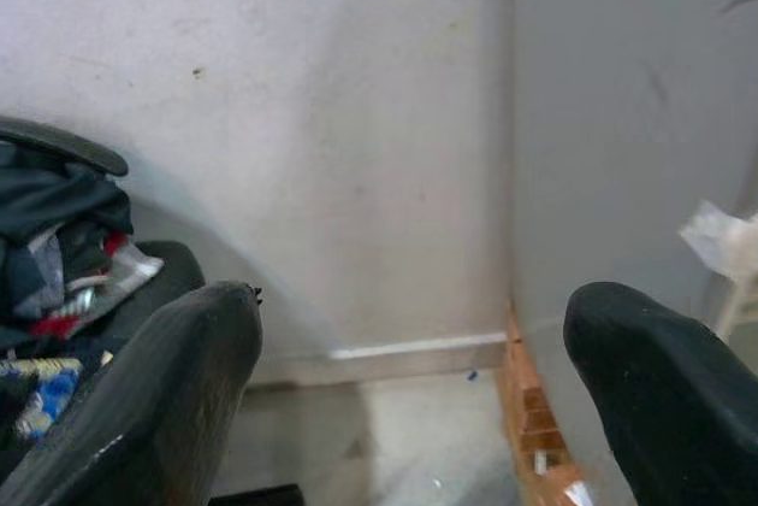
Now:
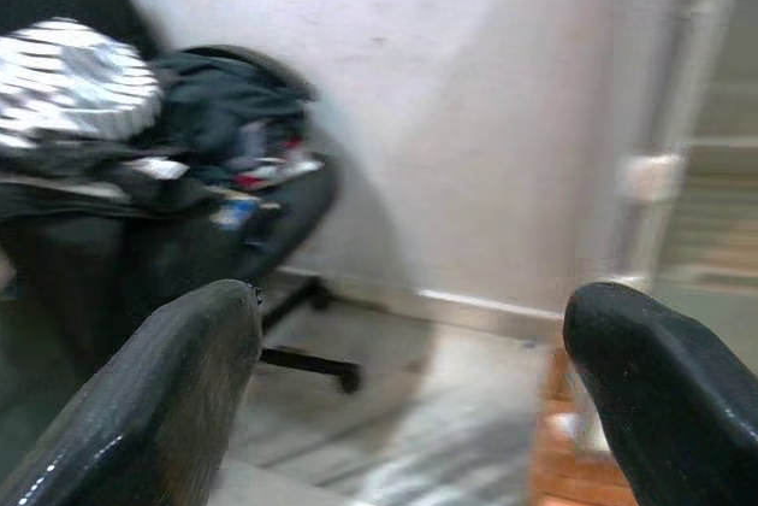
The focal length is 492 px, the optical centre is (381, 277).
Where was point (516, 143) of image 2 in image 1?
[411, 166]
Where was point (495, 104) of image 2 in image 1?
[373, 124]
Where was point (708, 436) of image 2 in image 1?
on the gripper
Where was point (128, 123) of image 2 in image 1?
out of view
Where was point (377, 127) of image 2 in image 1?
[225, 184]
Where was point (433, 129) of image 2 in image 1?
[303, 171]
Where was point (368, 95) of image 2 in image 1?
[202, 147]
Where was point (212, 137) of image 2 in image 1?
out of view
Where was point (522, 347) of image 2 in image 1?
[466, 381]
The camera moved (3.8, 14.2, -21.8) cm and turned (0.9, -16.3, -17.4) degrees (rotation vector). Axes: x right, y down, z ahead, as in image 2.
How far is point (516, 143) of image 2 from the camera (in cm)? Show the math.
Same point in image 1: (411, 166)
Lens distortion: small
With the camera's turn undone = (411, 166) rotated by (-0.9, 16.3, 17.4) degrees = (589, 204)
Shift in x = 589 - 516 = 73 px
Pixels from centre = 589 - 381 = 208 px
Depth = (focal length * move right - pixels from centre * move ahead) / shift = (492 * 3.8 - 208 * (-21.8)) / 73 = (1869.6 - (-4534.4)) / 73 = 6404 / 73 = 87.7 cm
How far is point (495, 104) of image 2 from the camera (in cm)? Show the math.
Same point in image 1: (373, 124)
Lens distortion: small
With the camera's turn undone = (373, 124) rotated by (-0.9, 16.3, 17.4) degrees = (562, 152)
Shift in x = 562 - 495 = 67 px
Pixels from centre = 562 - 381 = 181 px
Depth = (focal length * move right - pixels from centre * move ahead) / shift = (492 * 3.8 - 181 * (-21.8)) / 67 = (1869.6 - (-3945.8)) / 67 = 5815.4 / 67 = 86.8 cm
